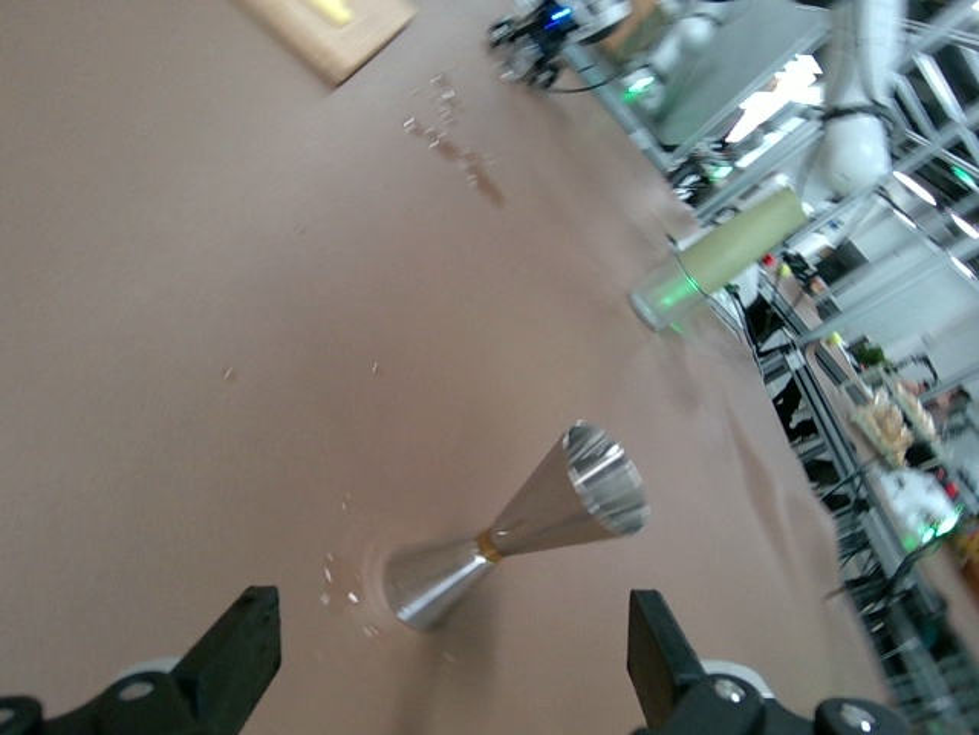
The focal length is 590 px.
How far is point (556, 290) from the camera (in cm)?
62.3
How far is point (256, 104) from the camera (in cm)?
40.1
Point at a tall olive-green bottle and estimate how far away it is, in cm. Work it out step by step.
Pixel: (721, 254)
Edges: (703, 236), (732, 276)
Size in pixels = √((732 − 703)² + (276 − 236)²) = 49 px
Actual size ≈ 6.2 cm
Distance from the camera = focal length × actual size / size in pixels = 590 × 6.2 / 49 = 74.7 cm
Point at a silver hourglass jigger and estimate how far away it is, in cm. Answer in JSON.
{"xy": [514, 529], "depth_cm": 23.3}
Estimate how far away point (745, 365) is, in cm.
114.9
